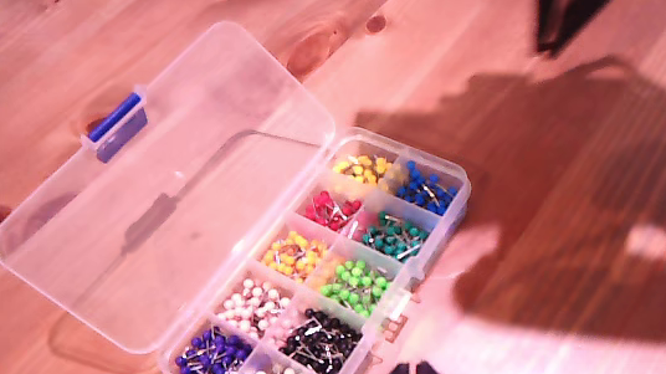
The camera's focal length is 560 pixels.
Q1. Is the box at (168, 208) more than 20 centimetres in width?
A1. nope

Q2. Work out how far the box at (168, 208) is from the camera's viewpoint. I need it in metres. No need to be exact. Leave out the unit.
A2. 0.25

